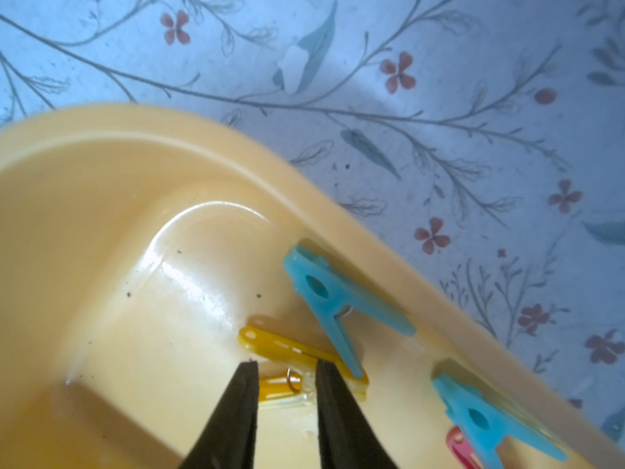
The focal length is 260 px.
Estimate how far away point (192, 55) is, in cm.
10.3
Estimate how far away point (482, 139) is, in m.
0.106
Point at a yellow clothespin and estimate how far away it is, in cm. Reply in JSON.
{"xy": [287, 389], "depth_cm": 11.7}
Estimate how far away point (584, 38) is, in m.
0.099
